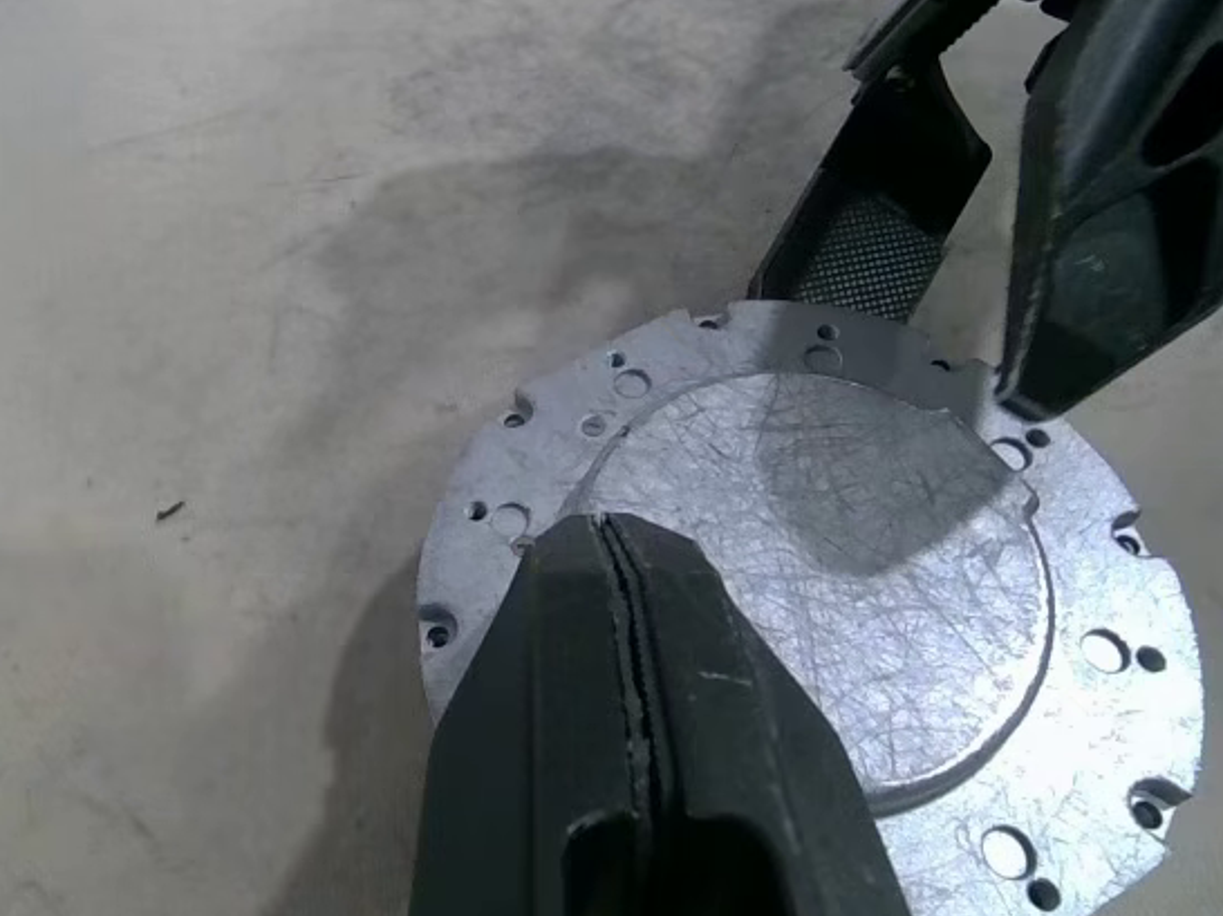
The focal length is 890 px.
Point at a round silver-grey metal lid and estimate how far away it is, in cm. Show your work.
Pixel: (937, 561)
Edge pixels: (493, 423), (1184, 798)
Apparent size = sqrt((1184 - 493)**2 + (798 - 423)**2) = 786 px
Actual size ~ 9.2 cm
Depth = focal length * actual size / apparent size = 890 * 9.2 / 786 = 10.4 cm
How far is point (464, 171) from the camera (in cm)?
19.0
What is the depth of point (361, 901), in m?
0.119
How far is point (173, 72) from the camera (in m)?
0.216
